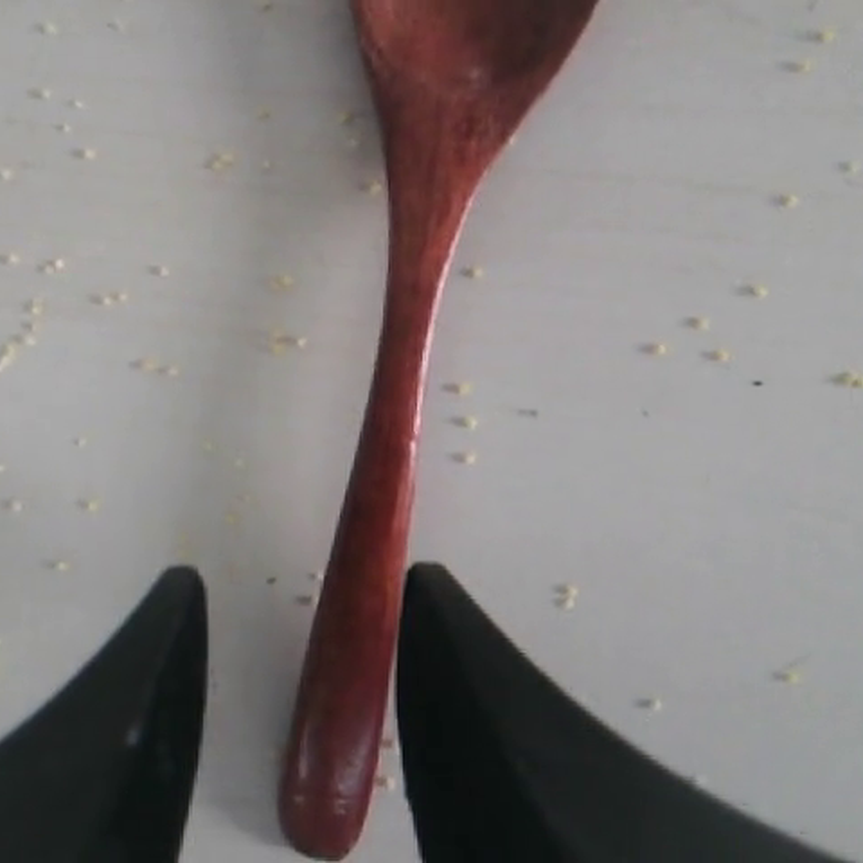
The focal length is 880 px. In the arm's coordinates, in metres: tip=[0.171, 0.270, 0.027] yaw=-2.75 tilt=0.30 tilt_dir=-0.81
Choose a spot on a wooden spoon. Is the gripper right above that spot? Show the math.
Wooden spoon: at (457, 67)
Spot straight below the gripper: (318, 576)
Offset right in the picture: about 0.019 m
Offset up in the picture: about 0.081 m
Picture right, in the arm's axes = (cos(yaw), sin(yaw)) = (cos(-2.75), sin(-2.75)) = (-0.924, -0.382)
Picture up, in the arm's axes = (-sin(yaw), cos(yaw)) = (0.382, -0.924)
Move = offset right * picture right + offset up * picture up = 0.019 * (-0.924, -0.382) + 0.081 * (0.382, -0.924) = (0.013, -0.082) m
New position = tip + move = (0.171, 0.270) + (0.013, -0.082) = (0.184, 0.188) m
Distance to move = sqrt(0.013^2 + (-0.082)^2) = 0.083 m
Lined up (within 0.02 m)? 0.083 >= 0.02, so no
